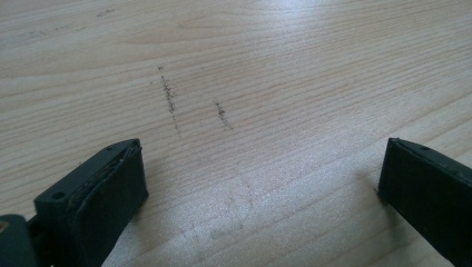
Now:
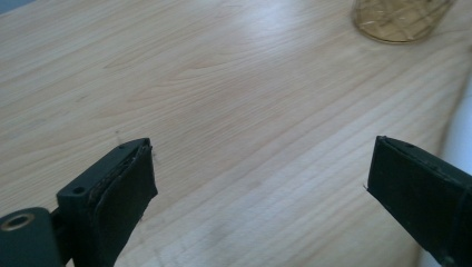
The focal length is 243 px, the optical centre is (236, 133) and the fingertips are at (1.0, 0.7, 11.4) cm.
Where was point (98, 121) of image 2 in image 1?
[130, 48]
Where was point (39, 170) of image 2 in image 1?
[28, 107]
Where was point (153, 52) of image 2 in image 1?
out of view
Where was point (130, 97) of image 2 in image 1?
[183, 22]
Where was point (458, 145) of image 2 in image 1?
out of view
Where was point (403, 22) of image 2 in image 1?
out of view
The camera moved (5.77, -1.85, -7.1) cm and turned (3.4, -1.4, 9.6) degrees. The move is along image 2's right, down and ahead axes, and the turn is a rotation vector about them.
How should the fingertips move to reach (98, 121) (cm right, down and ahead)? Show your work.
In image 1: (130, 48)
Lens distortion: small
Corrected for the turn = (130, 48) rotated by (-3.4, 1.4, -9.6) degrees = (128, 82)
Disparity in y = 82 - 121 = -39 px
Pixels from centre = 82 - 133 = -51 px
Depth = (focal length · move down - pixels from centre · move ahead) / disparity = (243 · (-1.85) - (-51) · (-7.1)) / (-39) = (-449.55 - 362.1) / (-39) = -811.65 / (-39) = 20.8 cm
Right of the camera = (x - centre x) · depth / focal length = (98 - 236) · 20.8 / 243 = -11.8 cm
Down from the camera = (y - centre y) · depth / focal length = (121 - 133) · 20.8 / 243 = -1.0 cm
Offset = (right, down, depth) - fingertips = (-11.8, -1.0, 20.8) - (1.0, 0.7, 11.4) = (-12.8, -1.7, 9.4) cm
Between the fingers? no
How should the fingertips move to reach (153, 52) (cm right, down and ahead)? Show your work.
In image 1: out of view, so can't triangulate
Estimated depth ≈ 24.2 cm
Right of the camera = (x - centre x) · depth / focal length = (153 - 236) · 24.2 / 243 = -8.3 cm
Down from the camera = (y - centre y) · depth / focal length = (52 - 133) · 24.2 / 243 = -8.1 cm
Offset = (right, down, depth) - fingertips = (-8.3, -8.1, 24.2) - (1.0, 0.7, 11.4) = (-9.3, -8.8, 12.8) cm
Between the fingers? no
